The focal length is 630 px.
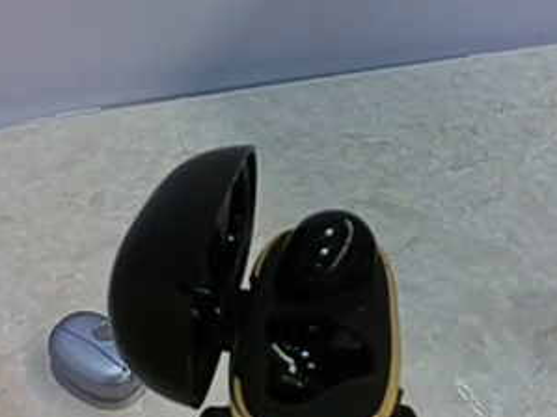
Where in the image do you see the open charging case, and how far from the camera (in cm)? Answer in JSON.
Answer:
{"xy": [313, 350], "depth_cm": 8.0}

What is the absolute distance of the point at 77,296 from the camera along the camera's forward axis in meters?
0.417

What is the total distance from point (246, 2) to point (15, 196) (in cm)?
29.4

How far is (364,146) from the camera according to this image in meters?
0.592

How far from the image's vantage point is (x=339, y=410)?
0.075 m

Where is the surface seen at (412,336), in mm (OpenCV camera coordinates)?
(90, 89, 424)

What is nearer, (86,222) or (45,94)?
(86,222)

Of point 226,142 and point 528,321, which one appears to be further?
point 226,142

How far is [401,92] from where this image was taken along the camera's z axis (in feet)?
2.232

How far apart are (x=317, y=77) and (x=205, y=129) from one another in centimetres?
18.5

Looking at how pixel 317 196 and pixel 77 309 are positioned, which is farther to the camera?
pixel 317 196

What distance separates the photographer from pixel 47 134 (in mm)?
545

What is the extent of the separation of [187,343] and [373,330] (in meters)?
0.025

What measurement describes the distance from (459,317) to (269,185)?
192 mm

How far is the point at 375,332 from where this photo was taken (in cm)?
8.3

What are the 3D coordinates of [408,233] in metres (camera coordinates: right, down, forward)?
(0.104, 0.021, 0.502)

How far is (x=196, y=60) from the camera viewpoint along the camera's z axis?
62.2cm

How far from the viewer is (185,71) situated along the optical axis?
624 millimetres
